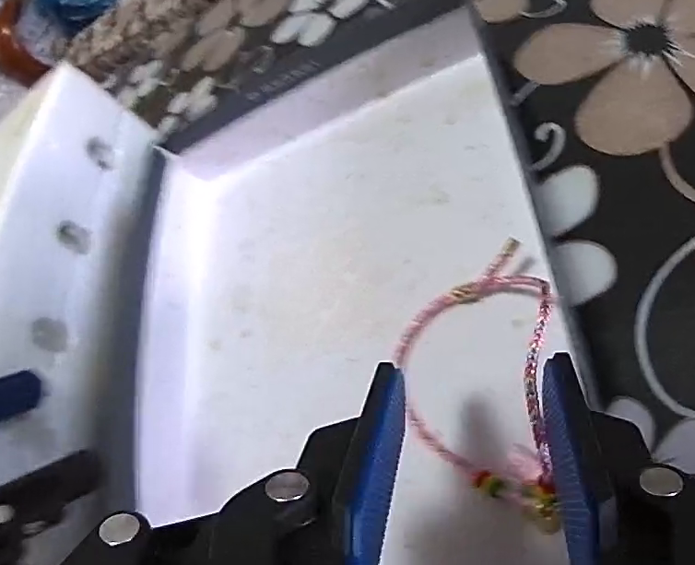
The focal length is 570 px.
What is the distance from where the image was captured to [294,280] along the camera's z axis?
0.228 meters

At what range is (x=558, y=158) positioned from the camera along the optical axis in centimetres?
18.5

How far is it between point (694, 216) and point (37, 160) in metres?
0.293

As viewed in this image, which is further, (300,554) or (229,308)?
(229,308)

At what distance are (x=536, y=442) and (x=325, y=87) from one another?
17.0 cm

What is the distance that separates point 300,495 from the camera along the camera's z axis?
8.0cm

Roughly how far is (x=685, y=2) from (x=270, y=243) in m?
0.202

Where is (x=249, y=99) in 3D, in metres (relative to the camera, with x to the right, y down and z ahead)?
(-0.047, -0.081, 0.247)

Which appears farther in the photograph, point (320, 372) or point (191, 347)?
point (191, 347)

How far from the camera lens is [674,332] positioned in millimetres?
141

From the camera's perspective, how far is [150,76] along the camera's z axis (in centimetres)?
42.7

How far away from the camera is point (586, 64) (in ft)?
0.634

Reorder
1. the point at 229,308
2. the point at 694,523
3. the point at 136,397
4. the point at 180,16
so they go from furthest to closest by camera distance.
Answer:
1. the point at 180,16
2. the point at 229,308
3. the point at 136,397
4. the point at 694,523

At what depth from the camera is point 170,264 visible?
260 millimetres

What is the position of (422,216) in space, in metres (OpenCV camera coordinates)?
(0.027, -0.024, 0.204)

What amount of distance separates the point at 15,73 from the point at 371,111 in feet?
3.569

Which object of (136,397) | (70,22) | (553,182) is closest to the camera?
(553,182)

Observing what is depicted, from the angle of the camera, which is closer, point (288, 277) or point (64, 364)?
point (288, 277)

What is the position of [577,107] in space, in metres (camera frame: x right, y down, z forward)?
(0.083, -0.064, 0.188)

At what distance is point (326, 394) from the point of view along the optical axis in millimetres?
197

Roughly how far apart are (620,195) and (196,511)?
0.198m

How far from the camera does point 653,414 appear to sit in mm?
137

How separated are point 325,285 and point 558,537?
0.123 meters
